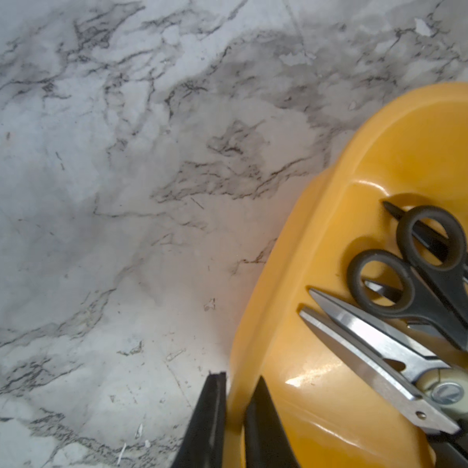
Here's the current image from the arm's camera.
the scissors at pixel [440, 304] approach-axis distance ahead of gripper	0.042 meters
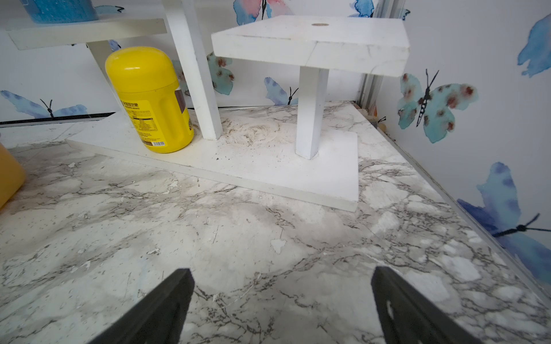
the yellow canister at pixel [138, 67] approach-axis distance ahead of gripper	0.180 meters
